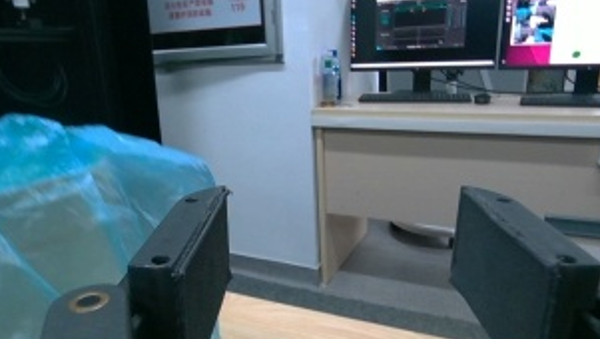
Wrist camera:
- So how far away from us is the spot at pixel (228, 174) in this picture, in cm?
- 184.5 cm
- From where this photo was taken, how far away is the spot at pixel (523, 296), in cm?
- 7.3 cm
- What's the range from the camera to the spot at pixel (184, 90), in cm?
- 182.8 cm
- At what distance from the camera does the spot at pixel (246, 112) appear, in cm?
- 172.0 cm
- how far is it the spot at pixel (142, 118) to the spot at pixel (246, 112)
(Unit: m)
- 0.386 m
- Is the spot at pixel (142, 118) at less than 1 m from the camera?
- no
